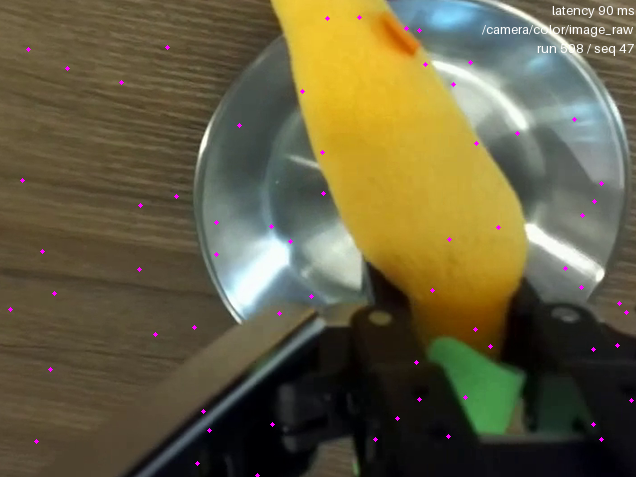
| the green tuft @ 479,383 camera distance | 10 centimeters. |
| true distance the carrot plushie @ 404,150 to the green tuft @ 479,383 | 6 centimeters. |
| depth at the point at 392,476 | 9 centimeters. |
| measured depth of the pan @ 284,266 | 25 centimeters. |
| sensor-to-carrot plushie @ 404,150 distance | 14 centimeters. |
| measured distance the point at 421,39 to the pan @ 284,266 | 10 centimeters. |
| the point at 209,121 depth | 22 centimeters. |
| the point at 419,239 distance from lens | 14 centimeters. |
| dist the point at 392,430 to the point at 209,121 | 16 centimeters. |
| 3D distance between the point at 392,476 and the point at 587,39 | 18 centimeters. |
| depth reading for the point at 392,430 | 9 centimeters. |
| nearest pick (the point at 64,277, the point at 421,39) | The point at 421,39. |
